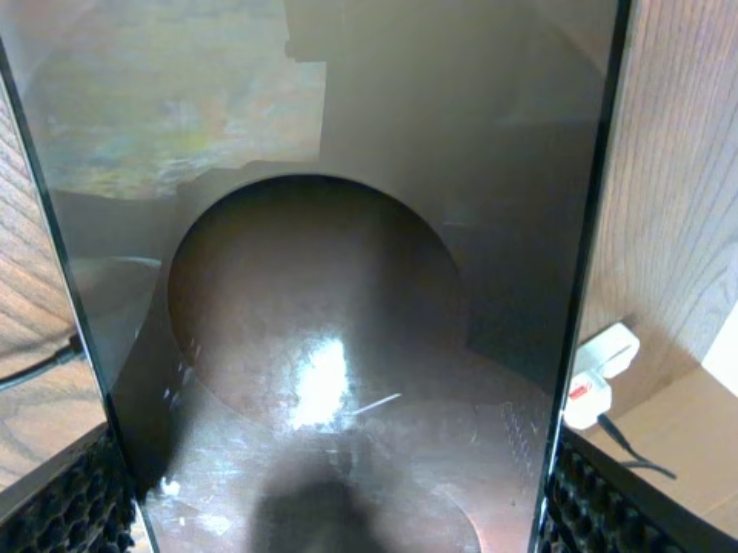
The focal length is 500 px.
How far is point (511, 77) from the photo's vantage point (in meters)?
0.064

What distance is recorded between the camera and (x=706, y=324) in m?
0.711

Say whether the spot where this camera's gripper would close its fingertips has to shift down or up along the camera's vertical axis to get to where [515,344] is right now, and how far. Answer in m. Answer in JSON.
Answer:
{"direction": "up", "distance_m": 0.023}

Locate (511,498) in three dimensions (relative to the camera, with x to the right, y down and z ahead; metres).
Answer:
(0.025, 0.040, 0.089)

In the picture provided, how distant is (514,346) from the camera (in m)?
0.079

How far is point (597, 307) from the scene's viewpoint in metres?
0.470

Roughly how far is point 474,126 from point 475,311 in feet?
0.090

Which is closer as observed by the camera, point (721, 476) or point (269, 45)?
point (269, 45)

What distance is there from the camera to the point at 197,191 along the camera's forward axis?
0.234 feet

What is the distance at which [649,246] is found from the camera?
1.400ft

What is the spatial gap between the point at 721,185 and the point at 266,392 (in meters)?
0.450

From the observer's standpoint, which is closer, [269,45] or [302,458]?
[269,45]

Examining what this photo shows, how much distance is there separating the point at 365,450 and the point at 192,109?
62mm

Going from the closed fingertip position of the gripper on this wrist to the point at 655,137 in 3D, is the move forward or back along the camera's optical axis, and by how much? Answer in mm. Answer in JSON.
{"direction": "forward", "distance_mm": 218}

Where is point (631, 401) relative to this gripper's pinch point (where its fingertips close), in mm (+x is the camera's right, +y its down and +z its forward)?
(428, 169, 726)

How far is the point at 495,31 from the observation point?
6.2cm

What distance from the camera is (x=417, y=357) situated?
8.0 centimetres

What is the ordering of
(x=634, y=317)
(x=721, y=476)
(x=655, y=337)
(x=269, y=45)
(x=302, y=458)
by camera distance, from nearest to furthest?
1. (x=269, y=45)
2. (x=302, y=458)
3. (x=634, y=317)
4. (x=655, y=337)
5. (x=721, y=476)

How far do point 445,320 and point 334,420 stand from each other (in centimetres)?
2.6

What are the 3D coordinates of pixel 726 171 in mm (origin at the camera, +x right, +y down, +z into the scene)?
(275, -81, 393)

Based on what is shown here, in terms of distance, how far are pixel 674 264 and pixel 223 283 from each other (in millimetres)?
515

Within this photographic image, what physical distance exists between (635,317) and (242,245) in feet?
1.824

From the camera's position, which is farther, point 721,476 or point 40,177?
point 721,476

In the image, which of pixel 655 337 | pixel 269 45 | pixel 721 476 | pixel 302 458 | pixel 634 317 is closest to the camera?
pixel 269 45

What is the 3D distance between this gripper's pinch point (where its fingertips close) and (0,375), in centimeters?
19.0

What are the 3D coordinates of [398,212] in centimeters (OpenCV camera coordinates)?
(0.4, -0.9, 7.1)

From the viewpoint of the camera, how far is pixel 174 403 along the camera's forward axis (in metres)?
0.085
